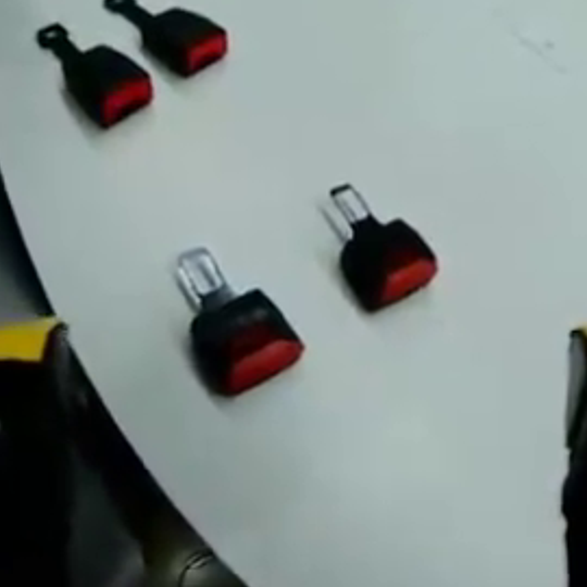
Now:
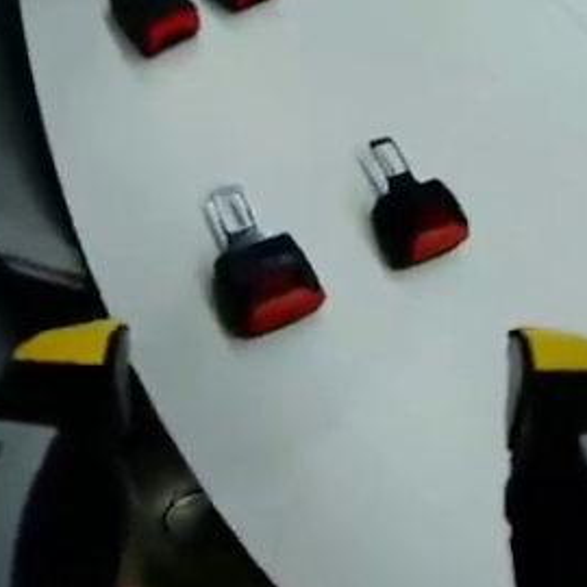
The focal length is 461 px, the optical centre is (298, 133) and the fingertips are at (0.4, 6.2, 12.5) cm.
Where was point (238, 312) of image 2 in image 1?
[218, 370]
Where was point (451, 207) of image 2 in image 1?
[417, 245]
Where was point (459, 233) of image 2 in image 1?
[428, 269]
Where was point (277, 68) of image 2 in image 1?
[231, 128]
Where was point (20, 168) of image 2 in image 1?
out of view
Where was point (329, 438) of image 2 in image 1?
[325, 483]
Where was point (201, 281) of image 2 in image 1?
[179, 345]
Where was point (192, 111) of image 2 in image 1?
[152, 178]
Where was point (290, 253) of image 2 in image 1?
[263, 307]
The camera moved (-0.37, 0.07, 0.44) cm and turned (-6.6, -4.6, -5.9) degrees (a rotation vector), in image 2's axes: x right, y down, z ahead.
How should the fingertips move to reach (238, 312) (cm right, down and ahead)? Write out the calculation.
Same point in image 1: (218, 370)
Lens distortion: too large to triangulate
Estimated depth: about 21.8 cm
Right of the camera: about -3.0 cm
Down from the camera: about 9.0 cm
Offset = (right, down, depth) - fingertips = (-3.0, 9.0, 21.8) - (0.4, 6.2, 12.5) = (-3.4, 2.8, 9.3) cm
Between the fingers? no
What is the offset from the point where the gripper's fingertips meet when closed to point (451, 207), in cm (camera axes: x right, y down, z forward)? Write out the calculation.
Same point in image 1: (417, 245)
Lens distortion: small
Without the rotation = (417, 245) rotated by (6.6, 4.6, 5.9) degrees = (445, 205)
Disparity in x = 445 - 451 = -6 px, too small to triangulate
Estimated depth: about 26.3 cm
Right of the camera: about 9.1 cm
Down from the camera: about 4.5 cm
Offset = (right, down, depth) - fingertips = (9.1, 4.5, 26.3) - (0.4, 6.2, 12.5) = (8.7, -1.7, 13.8) cm
Between the fingers? no
